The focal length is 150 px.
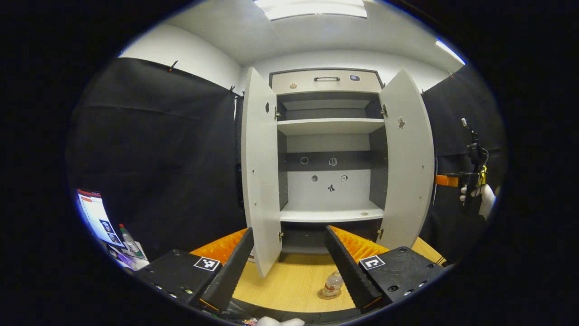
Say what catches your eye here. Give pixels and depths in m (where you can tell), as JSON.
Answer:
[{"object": "coaster", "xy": [328, 294]}, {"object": "cabinet", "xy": [328, 149], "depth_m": 0.770}, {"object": "wooden table", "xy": [289, 285]}]

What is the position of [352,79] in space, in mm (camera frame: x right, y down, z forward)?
(251, -410, 477)

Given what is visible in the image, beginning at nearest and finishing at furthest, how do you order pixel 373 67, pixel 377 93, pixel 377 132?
pixel 377 93, pixel 377 132, pixel 373 67

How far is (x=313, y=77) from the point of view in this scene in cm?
50.8

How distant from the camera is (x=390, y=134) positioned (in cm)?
45.4

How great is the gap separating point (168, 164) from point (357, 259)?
0.903m

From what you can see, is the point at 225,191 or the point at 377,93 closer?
the point at 377,93

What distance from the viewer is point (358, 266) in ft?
0.215

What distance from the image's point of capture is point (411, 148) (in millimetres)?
318

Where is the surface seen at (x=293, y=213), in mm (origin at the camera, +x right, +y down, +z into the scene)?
(3, 241, 627)

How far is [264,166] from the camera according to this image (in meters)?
0.422

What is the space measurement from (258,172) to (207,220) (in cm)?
77.3

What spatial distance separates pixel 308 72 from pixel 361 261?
2.266 feet

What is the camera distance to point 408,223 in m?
0.300

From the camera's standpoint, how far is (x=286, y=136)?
31.38 inches

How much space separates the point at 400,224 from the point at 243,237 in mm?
489

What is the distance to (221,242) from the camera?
0.352ft

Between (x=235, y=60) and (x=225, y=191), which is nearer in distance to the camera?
(x=225, y=191)
